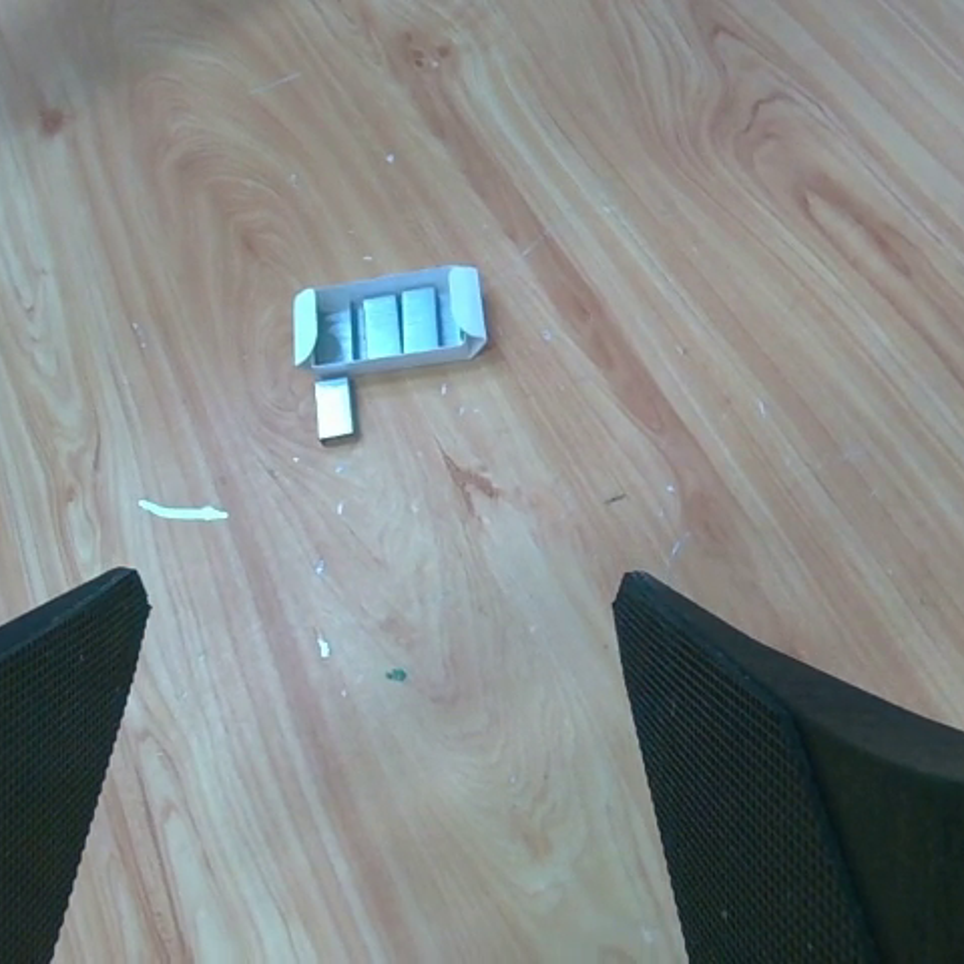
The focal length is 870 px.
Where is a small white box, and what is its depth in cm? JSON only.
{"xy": [322, 302], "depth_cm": 30.7}
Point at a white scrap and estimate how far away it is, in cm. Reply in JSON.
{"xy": [203, 513], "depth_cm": 29.8}
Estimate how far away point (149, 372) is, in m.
0.32
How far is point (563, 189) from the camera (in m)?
0.32
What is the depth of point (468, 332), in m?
0.29
